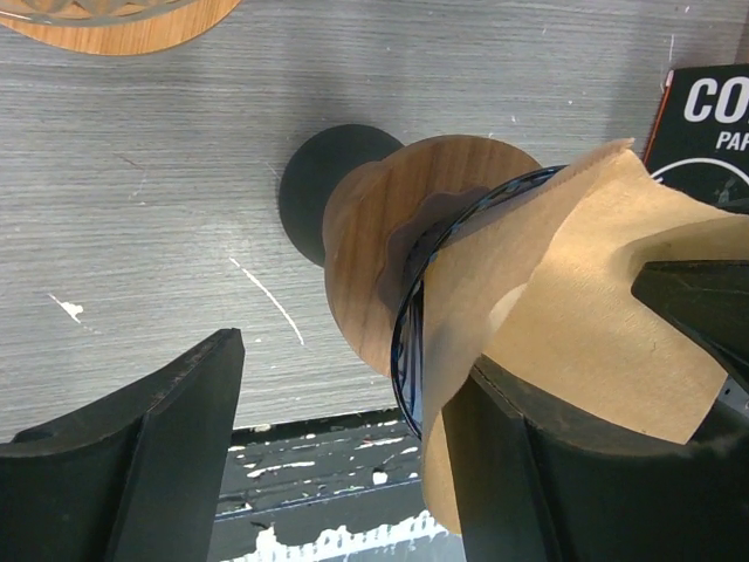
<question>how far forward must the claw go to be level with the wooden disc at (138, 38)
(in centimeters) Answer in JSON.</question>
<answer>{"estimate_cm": 5.7}</answer>
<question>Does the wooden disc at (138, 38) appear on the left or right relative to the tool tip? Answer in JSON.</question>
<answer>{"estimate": "left"}</answer>
